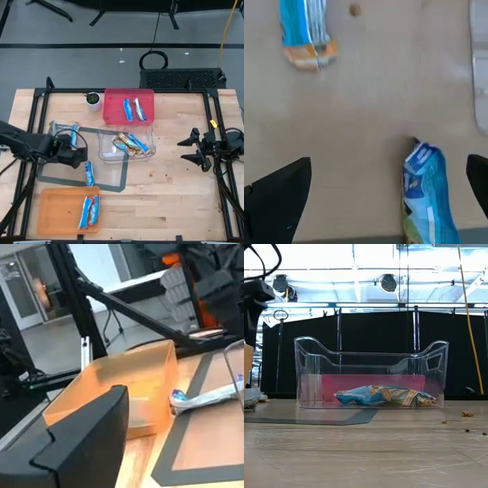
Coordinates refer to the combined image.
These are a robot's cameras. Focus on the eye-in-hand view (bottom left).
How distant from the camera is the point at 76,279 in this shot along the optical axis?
775 mm

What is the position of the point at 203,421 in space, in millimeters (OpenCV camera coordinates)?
(118, 81, 485)

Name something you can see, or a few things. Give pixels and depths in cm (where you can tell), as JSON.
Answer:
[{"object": "orange tray", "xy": [149, 394]}, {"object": "bar", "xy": [210, 397], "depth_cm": 50.1}]

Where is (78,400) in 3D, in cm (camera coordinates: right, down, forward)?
(-7.3, 6.0, 63.1)

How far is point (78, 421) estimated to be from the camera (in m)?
0.081

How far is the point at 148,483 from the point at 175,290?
2.656 meters

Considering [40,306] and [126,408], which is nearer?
[126,408]

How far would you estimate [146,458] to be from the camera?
456mm

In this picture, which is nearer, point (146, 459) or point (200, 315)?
point (146, 459)

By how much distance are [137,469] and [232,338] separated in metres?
0.411

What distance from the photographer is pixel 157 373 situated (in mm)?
718

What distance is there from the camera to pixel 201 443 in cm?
43.9

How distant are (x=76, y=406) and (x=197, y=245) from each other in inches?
13.23

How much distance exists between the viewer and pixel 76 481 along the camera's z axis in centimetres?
7.0

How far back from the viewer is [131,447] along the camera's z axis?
49.9 cm

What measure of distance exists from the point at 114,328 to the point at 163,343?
4927mm

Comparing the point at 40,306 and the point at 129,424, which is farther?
the point at 40,306

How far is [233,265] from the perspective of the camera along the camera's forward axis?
49.3 centimetres
